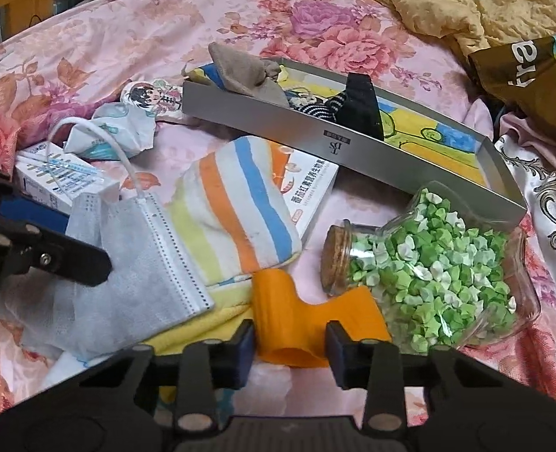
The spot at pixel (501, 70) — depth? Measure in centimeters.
Around 43.9 cm.
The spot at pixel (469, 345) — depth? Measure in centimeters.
Around 21.7 cm.
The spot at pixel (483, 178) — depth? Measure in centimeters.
Around 34.7 cm.
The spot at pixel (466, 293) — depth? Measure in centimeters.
Around 19.4 cm.
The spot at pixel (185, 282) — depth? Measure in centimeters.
Around 15.5 cm.
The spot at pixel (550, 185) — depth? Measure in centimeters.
Around 31.6 cm.
